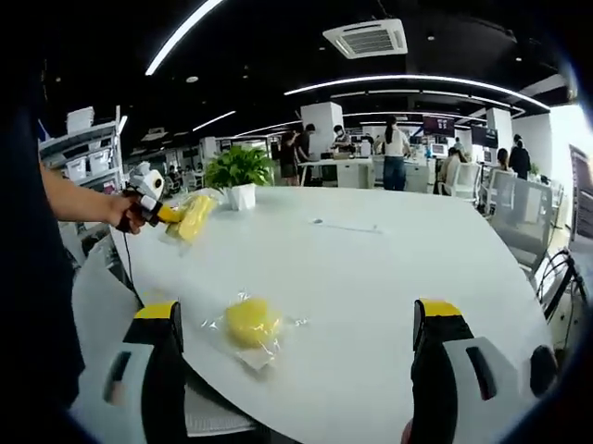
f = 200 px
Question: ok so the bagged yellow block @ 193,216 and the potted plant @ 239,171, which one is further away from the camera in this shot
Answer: The potted plant.

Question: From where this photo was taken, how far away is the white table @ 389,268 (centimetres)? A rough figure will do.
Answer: Around 40 cm.

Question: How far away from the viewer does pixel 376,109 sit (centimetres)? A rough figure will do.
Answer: Around 493 cm.

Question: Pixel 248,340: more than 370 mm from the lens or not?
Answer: No.

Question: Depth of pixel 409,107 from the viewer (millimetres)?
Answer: Around 4405 mm.

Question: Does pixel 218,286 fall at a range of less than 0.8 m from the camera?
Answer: Yes.

